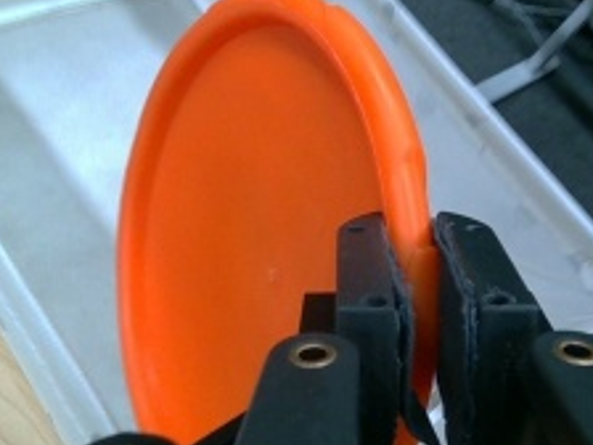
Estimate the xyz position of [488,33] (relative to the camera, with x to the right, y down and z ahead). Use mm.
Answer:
(599, -592, 1734)

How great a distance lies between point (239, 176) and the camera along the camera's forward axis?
0.669ft

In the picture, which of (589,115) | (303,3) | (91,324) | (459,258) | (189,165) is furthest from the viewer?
(589,115)

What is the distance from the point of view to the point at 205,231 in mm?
221

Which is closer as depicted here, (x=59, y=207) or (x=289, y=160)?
(x=289, y=160)

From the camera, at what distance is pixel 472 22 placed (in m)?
1.735

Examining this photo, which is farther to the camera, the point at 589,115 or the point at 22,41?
the point at 589,115

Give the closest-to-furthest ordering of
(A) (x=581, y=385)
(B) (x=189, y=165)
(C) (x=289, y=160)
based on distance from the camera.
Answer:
1. (A) (x=581, y=385)
2. (C) (x=289, y=160)
3. (B) (x=189, y=165)

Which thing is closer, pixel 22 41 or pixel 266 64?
pixel 266 64

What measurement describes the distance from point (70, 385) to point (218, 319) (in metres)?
0.057

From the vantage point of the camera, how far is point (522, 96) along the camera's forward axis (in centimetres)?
164.8

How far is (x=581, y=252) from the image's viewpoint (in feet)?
1.118

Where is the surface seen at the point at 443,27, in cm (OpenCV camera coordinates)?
(44.5, -58.9, 169.5)

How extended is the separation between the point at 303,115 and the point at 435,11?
5.612 ft

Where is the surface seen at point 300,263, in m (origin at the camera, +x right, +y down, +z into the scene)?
(0.002, 0.013, 0.182)

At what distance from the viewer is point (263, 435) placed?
0.196ft

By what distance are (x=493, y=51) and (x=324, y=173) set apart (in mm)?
1724

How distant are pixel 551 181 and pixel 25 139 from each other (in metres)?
0.374

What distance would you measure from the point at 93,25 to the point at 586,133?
1.555 m

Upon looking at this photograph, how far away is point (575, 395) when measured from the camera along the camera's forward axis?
0.198 ft

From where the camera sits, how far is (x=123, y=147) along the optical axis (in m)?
0.468

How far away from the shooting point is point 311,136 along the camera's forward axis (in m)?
0.175

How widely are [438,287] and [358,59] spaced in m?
0.055
